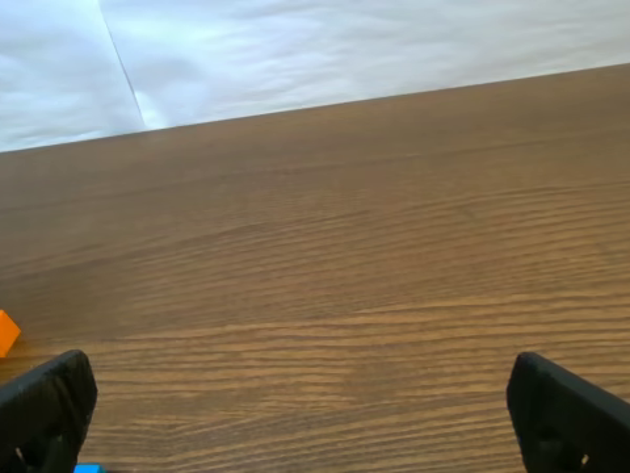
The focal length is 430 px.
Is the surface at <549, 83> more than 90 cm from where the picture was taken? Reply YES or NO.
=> NO
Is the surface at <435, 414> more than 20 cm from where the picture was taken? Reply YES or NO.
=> YES
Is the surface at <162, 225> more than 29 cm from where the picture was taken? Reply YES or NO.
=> YES
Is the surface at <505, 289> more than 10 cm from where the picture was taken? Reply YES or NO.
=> YES
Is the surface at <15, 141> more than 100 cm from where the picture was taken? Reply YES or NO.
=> NO
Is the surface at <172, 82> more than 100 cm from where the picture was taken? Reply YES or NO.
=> NO
